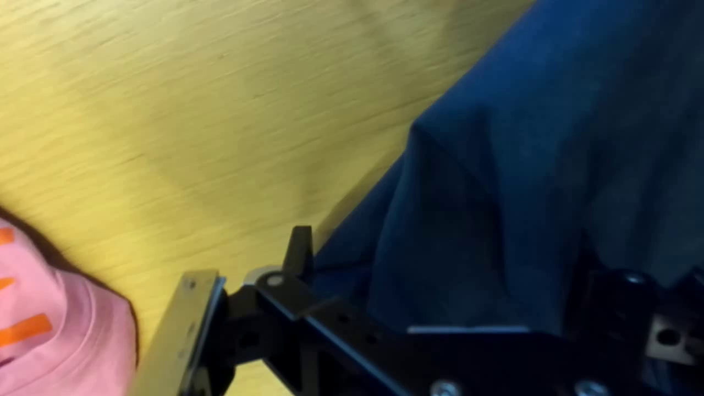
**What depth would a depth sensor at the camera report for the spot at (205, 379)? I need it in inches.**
3.3

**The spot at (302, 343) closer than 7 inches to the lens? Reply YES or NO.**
YES

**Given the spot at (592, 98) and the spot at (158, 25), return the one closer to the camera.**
spot at (592, 98)

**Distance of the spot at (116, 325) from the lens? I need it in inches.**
7.7

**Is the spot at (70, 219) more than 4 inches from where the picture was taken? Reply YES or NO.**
YES

